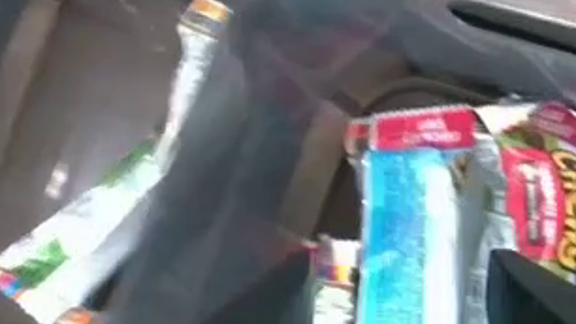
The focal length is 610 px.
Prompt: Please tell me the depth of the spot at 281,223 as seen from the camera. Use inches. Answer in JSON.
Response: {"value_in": 8.2}

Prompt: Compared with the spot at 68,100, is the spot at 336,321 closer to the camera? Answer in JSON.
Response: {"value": true}

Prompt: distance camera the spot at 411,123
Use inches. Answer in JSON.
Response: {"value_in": 6.9}

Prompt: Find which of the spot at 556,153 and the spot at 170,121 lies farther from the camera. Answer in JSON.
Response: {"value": "spot at 170,121"}

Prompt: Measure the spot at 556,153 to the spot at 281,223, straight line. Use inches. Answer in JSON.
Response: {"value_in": 3.6}

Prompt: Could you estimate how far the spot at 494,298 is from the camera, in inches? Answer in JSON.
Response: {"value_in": 3.7}

